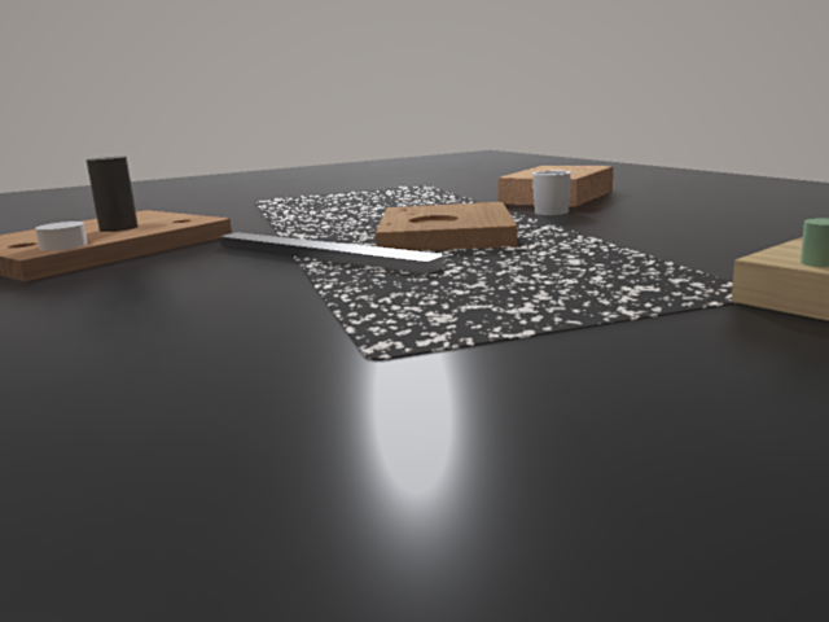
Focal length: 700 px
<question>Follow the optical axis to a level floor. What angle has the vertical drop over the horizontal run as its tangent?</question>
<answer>17°.</answer>
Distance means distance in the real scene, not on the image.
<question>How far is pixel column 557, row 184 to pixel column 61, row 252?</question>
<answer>16 inches.</answer>
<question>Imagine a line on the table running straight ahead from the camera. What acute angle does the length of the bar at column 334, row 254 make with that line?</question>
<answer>51°.</answer>
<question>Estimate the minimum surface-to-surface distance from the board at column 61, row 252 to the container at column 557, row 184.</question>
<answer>11 inches.</answer>
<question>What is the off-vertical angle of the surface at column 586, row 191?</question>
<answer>0°.</answer>
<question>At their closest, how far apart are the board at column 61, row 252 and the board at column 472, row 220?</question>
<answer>5 inches.</answer>
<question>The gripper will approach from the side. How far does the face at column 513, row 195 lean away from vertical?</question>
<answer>0°.</answer>
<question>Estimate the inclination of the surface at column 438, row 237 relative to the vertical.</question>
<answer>0°.</answer>
